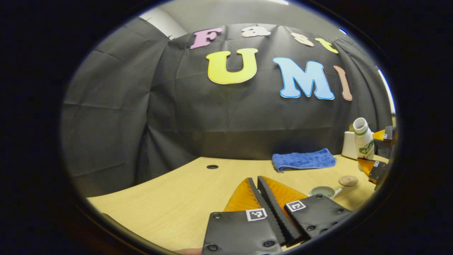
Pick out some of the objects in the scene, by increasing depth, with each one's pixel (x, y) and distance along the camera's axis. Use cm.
blue towel: [294, 164], 42.9 cm
blue letter M: [291, 73], 52.8 cm
yellow letter U: [217, 73], 63.4 cm

